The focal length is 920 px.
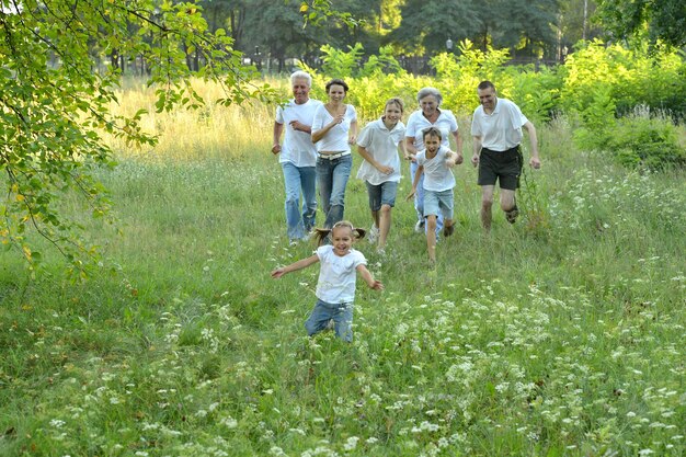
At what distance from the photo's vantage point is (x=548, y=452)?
16.7ft

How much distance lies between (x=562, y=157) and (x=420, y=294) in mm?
7929

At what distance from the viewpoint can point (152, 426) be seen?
4.98m

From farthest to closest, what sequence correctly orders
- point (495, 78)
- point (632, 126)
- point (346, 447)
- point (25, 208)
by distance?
point (495, 78)
point (632, 126)
point (25, 208)
point (346, 447)

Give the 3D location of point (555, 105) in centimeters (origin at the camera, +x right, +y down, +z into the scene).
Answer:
(495, -286, 2138)

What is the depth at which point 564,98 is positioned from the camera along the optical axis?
20.3 meters

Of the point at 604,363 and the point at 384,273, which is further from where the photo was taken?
the point at 384,273

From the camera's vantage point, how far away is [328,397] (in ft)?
19.4

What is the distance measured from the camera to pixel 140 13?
271 inches

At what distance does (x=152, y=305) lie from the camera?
8.16m

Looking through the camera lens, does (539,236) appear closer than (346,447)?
No

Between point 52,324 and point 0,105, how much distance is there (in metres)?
2.02

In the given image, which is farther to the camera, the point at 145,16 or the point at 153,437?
the point at 145,16

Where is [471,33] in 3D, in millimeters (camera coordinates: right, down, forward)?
(8321, -12605, 59188)

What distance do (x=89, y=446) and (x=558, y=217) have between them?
680cm

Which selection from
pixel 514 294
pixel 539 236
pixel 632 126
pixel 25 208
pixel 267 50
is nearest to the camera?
pixel 25 208

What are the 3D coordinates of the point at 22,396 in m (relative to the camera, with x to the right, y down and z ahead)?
(-2.21, 1.15, 6.30)

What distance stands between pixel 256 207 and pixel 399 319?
5.97 meters

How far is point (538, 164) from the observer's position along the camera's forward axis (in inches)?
384

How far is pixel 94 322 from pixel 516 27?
55375mm

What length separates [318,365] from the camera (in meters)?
6.46

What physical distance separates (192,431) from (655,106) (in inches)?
681

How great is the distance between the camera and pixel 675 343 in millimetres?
6719
